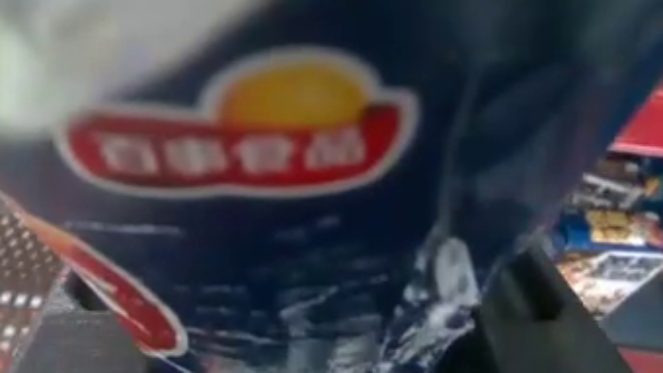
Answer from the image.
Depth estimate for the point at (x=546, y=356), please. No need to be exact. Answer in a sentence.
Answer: The camera depth at the point at (x=546, y=356) is 75 mm.
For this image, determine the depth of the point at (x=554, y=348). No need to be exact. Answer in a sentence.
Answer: The camera is separated from the point at (x=554, y=348) by 76 mm.
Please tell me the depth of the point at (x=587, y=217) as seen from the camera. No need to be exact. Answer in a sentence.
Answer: Looking through the camera, the point at (x=587, y=217) is about 632 mm away.
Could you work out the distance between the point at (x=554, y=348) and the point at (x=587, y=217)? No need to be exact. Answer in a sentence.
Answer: The distance separating the point at (x=554, y=348) and the point at (x=587, y=217) is roughly 595 mm.
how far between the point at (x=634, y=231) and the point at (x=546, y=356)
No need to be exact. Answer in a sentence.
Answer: The point at (x=634, y=231) and the point at (x=546, y=356) are 605 mm apart.
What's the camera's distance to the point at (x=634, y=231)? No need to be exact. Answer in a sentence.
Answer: The point at (x=634, y=231) is at a depth of 625 mm.
